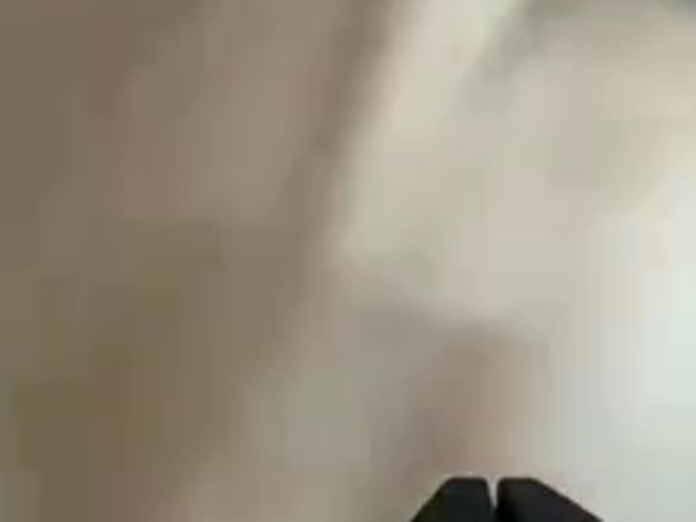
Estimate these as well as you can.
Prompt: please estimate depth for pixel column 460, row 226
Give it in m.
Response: About 0.394 m.

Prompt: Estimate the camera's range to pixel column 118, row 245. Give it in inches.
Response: About 13.5 in.

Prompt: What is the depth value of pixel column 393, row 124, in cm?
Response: About 43.6 cm.

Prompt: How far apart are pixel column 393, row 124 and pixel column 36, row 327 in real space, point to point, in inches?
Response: About 7.4 in.

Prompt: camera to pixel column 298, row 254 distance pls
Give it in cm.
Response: About 36.0 cm.

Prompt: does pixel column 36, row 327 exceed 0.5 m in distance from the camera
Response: No.

